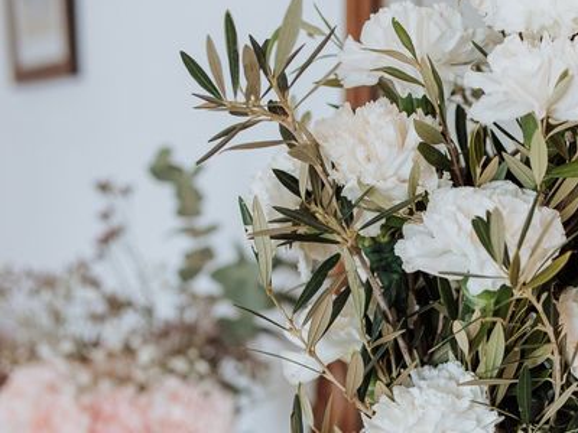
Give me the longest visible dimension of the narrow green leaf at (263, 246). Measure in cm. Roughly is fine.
4 centimetres
